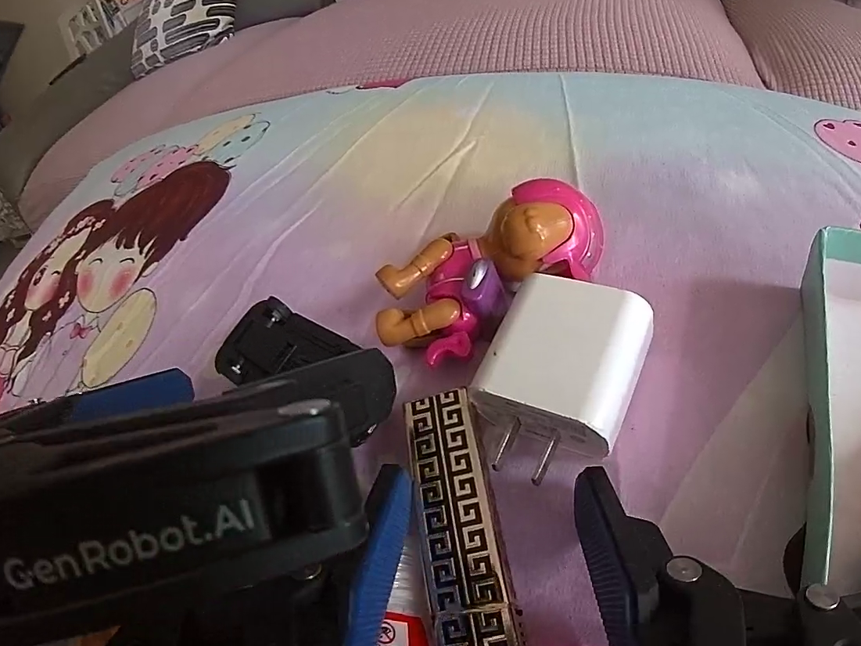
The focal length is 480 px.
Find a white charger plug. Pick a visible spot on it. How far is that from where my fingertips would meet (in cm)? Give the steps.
Where the fingertips would meet: at (492, 485), depth ≈ 12.9 cm
White charger plug: at (559, 369), depth ≈ 12.5 cm
Ahead = object depth - fingertip depth = 12.5 - 12.9 = -0.4 cm
Right of the fingertips ≈ 1.8 cm
Down from the fingertips ≈ -3.2 cm
Total distance = √(ahead² + right² + down²) = √((-0.4)² + 1.8² + (-3.2)²) = 3.7 cm
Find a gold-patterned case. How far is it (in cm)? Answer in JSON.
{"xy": [477, 616], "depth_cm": 10.3}
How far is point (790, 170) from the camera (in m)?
0.187
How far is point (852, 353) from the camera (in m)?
0.129
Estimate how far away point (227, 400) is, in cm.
6.8
